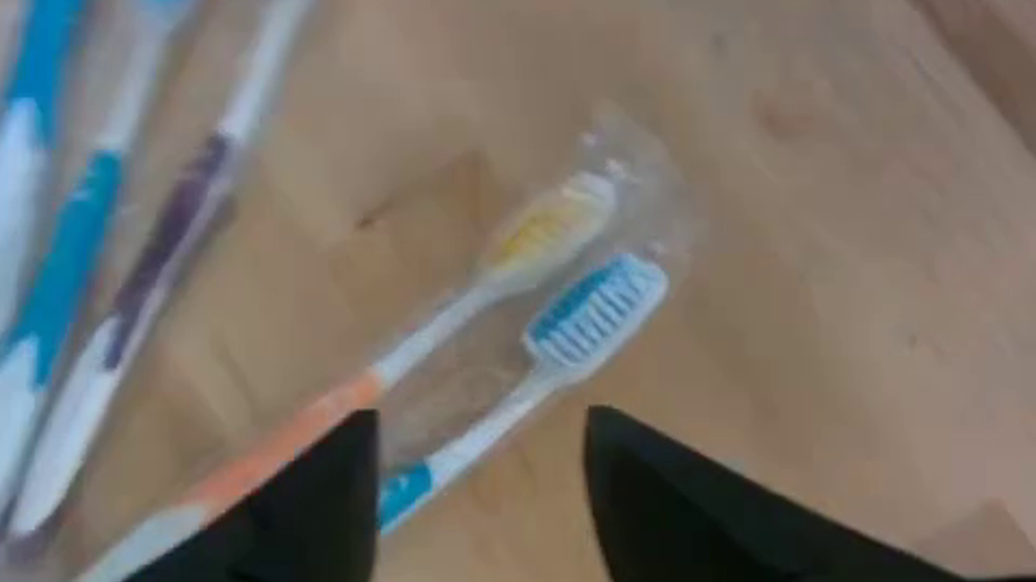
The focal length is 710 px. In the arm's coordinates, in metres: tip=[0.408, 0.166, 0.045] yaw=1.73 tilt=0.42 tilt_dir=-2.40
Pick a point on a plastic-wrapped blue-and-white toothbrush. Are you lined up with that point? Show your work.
Plastic-wrapped blue-and-white toothbrush: at (578, 332)
Going straight down, the gripper lands at: (530, 406)
Error right in the picture ≈ 0.011 m
Error up in the picture ≈ 0.017 m
Picture right, in the arm's axes = (cos(yaw), sin(yaw)) = (cos(1.73), sin(1.73)) = (-0.159, 0.987)
Picture up, in the arm's axes = (-sin(yaw), cos(yaw)) = (-0.987, -0.159)
Move = error right × picture right + error up × picture up = 0.011 × (-0.159, 0.987) + 0.017 × (-0.987, -0.159) = (-0.019, 0.008) m
Goal = tip + move = (0.408, 0.166) + (-0.019, 0.008) = (0.389, 0.174) m
Length of the move = √((-0.019)² + 0.008²) = 0.021 m
Lined up (within 0.02 m)? 0.021 ≥ 0.02, so no
